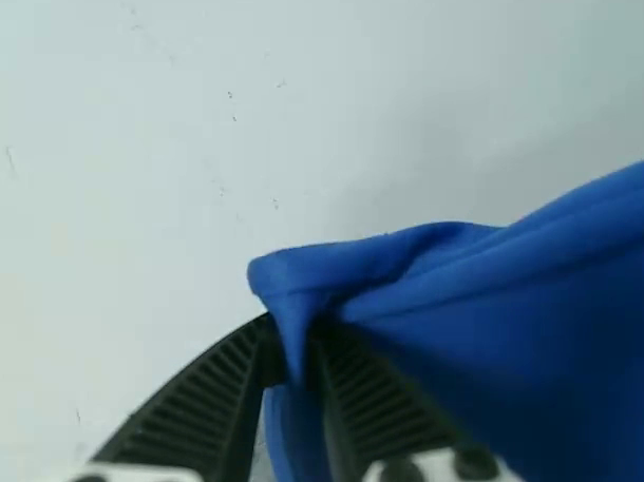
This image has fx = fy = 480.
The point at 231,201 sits 10.7 inches from the camera.
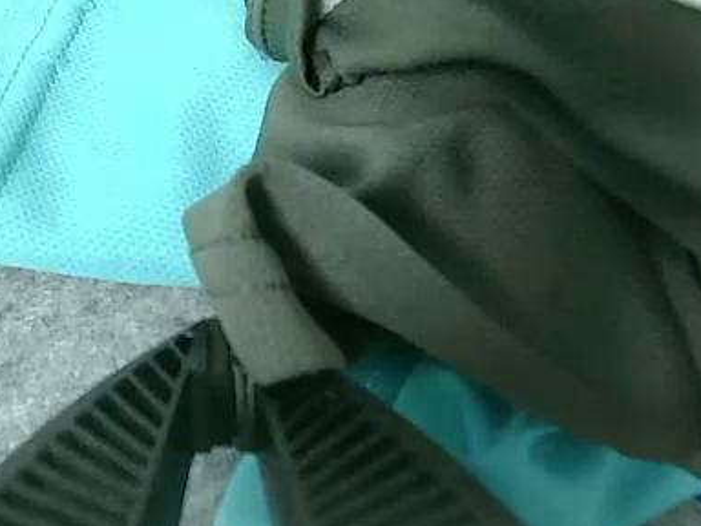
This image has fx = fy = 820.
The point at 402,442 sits 4.1 inches from the camera.
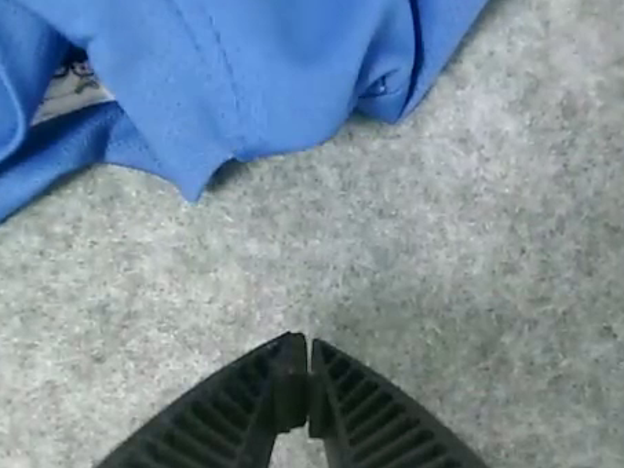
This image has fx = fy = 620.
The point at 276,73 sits 4.6 inches from the camera.
